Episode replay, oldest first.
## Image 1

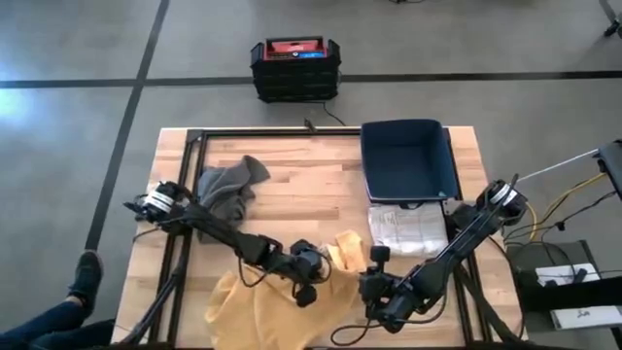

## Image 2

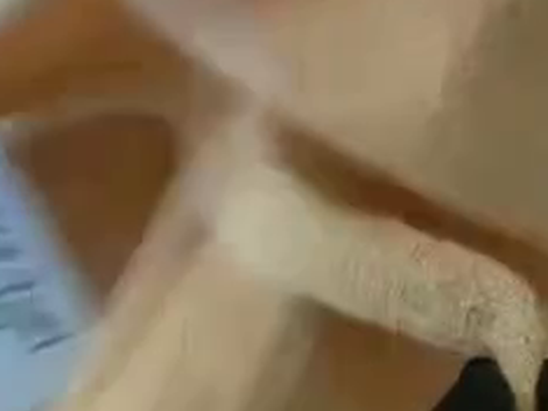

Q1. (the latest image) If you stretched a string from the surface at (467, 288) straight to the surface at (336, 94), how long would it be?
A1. 48 mm

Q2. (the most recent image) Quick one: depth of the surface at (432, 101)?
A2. 145 mm

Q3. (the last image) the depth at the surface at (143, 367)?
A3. 154 mm

